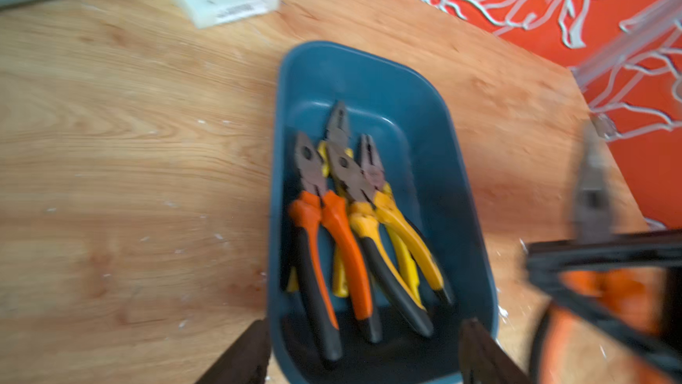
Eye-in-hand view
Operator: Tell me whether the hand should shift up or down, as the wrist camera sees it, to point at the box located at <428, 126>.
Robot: Up
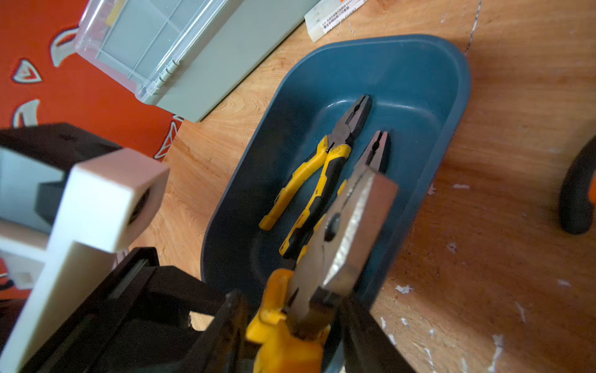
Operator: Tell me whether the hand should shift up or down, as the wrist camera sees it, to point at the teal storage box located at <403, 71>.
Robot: Up
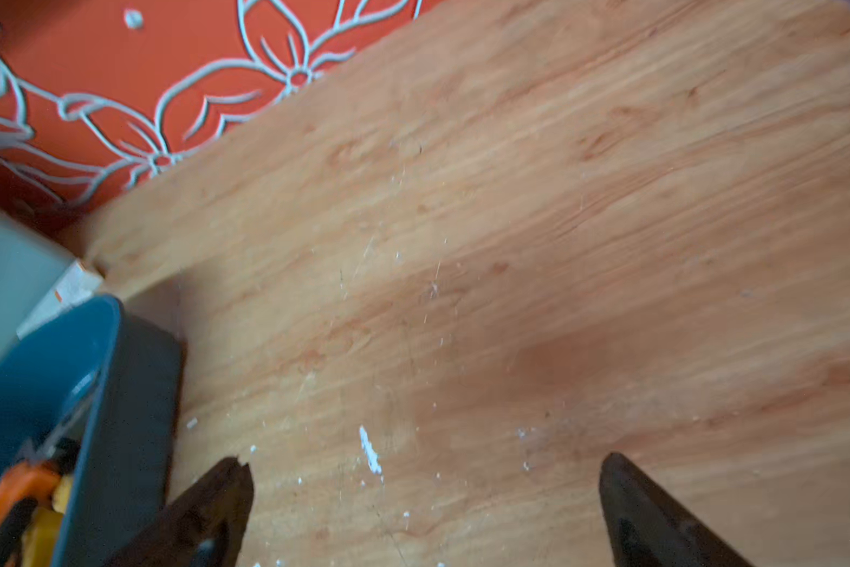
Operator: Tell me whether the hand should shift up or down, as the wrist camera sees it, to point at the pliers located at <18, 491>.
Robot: Down
